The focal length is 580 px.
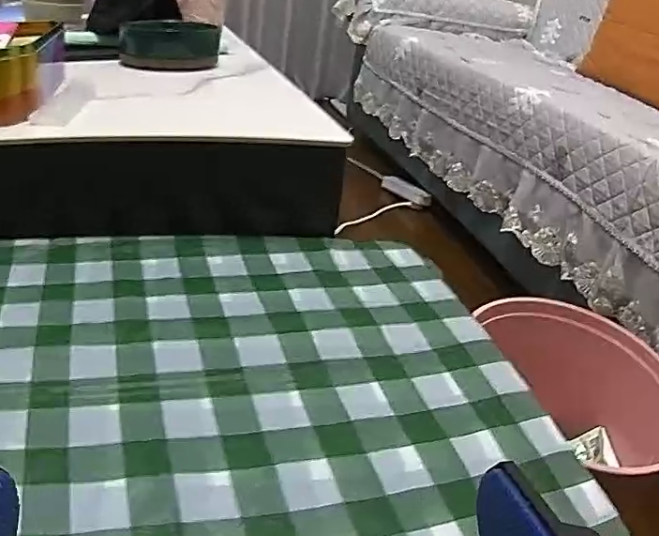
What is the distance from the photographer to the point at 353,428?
345 mm

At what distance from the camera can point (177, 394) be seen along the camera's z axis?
1.120 feet

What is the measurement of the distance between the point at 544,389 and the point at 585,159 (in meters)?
0.462

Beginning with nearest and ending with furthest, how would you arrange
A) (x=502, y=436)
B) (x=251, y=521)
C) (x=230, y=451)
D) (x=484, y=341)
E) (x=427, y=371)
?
1. (x=251, y=521)
2. (x=230, y=451)
3. (x=502, y=436)
4. (x=427, y=371)
5. (x=484, y=341)

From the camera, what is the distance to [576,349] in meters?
0.594

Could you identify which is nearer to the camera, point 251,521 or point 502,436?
point 251,521

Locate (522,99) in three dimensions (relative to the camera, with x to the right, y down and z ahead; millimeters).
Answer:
(384, -330, 1056)

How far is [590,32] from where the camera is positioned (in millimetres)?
1653

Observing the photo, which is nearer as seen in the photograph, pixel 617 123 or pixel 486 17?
pixel 617 123

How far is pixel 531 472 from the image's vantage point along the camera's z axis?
330 millimetres

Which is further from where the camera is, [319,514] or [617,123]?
[617,123]

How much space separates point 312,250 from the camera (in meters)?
0.536

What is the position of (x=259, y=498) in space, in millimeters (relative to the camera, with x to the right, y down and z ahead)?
(-35, 121, 285)

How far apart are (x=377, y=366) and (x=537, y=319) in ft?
0.890

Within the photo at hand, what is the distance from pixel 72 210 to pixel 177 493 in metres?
0.296

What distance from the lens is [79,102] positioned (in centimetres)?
52.2

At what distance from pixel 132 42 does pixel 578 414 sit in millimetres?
727

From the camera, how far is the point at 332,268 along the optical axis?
0.511m

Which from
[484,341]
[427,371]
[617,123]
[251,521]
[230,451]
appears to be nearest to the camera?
[251,521]

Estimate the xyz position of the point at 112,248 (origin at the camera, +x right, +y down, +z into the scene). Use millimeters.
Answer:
(-190, -19, 483)

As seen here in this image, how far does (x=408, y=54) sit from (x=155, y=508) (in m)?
1.458

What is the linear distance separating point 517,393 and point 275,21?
213.4 cm

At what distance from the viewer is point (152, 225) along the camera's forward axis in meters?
0.501
